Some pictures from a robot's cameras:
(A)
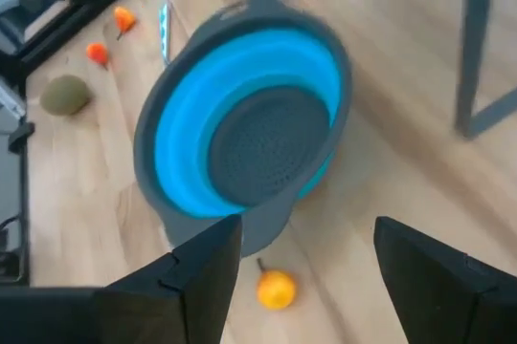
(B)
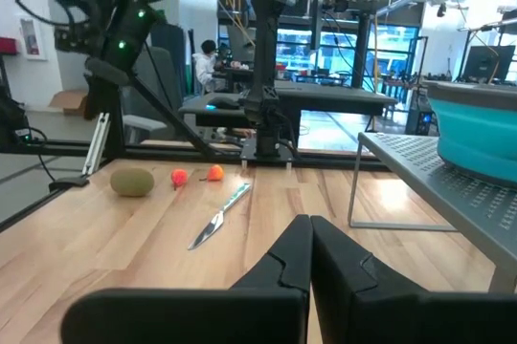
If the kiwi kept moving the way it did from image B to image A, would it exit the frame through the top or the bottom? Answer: The top.
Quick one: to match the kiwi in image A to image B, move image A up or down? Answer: Down.
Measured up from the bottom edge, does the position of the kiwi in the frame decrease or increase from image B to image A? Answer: Increase.
